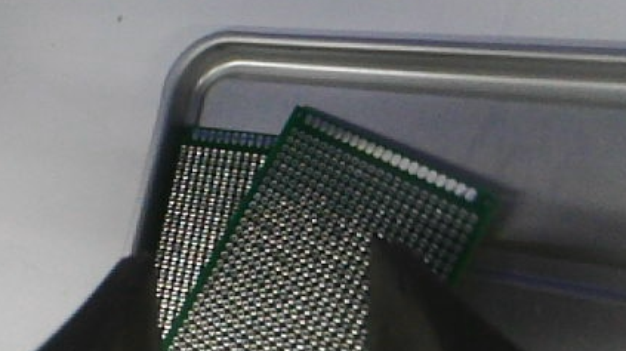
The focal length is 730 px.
Please report the distance between the lens and the tray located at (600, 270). Round it. 7 inches
My fingers vs the tray: how far apart, left to right? Round it. 3 inches right
